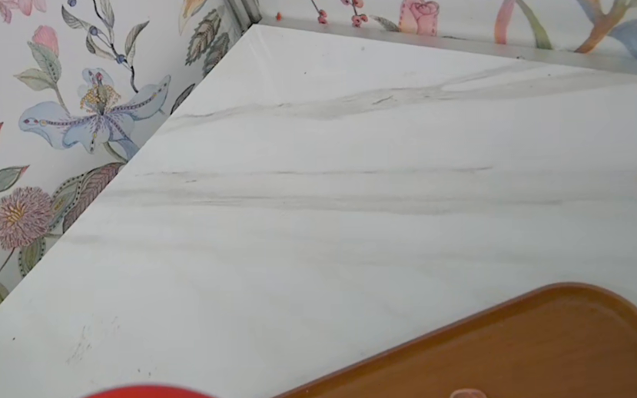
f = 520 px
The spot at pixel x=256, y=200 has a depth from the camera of 57 centimeters.
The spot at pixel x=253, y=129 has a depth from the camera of 64 centimeters.
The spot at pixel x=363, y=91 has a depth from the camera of 62 centimeters.
